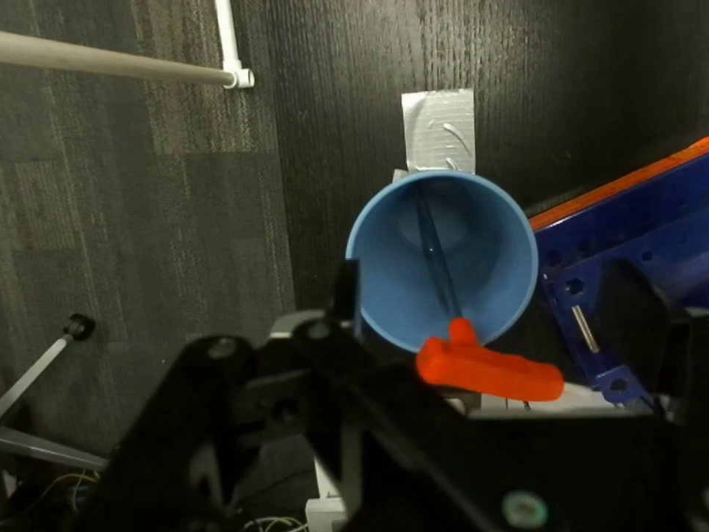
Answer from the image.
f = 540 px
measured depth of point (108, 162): 126.2 centimetres
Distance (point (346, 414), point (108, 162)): 131.5 centimetres
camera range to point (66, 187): 129.3 centimetres
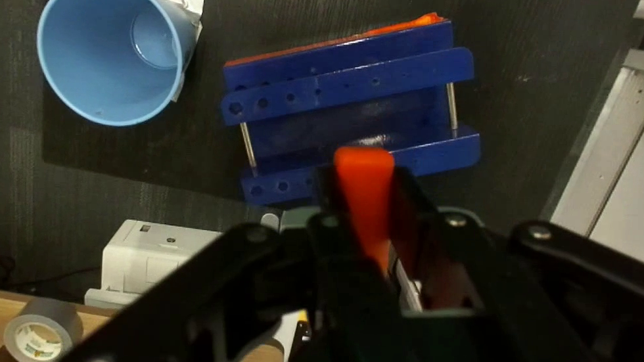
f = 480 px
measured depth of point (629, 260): 11.6 centimetres
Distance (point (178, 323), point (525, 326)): 6.1 centimetres
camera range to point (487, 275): 10.0 centimetres
